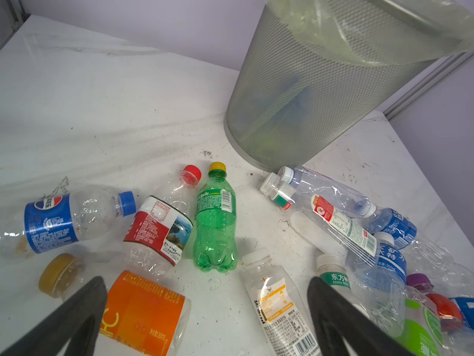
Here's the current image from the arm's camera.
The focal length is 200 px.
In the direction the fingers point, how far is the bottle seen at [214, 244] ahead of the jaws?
about 13.5 centimetres
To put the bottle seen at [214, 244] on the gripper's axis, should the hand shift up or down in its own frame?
down
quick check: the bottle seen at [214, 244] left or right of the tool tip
right
